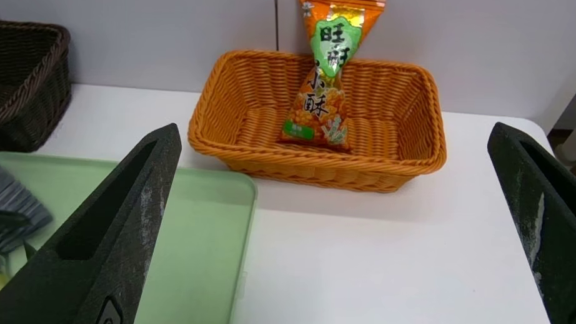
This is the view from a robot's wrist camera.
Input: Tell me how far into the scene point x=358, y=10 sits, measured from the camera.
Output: 492 mm
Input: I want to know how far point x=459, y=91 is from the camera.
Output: 591 mm
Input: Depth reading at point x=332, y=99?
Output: 496 mm
